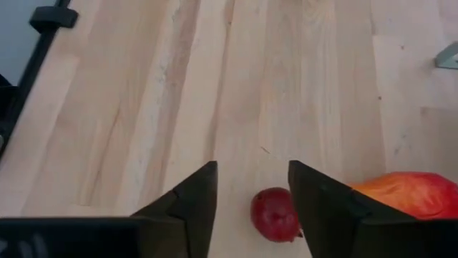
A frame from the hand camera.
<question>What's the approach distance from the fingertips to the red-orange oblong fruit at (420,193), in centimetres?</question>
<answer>6.6 centimetres</answer>
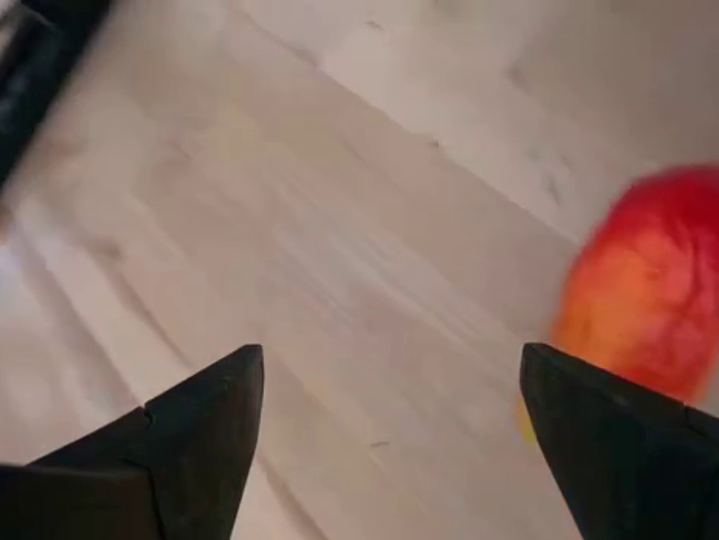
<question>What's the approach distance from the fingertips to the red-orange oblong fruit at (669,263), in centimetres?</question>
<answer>5.5 centimetres</answer>
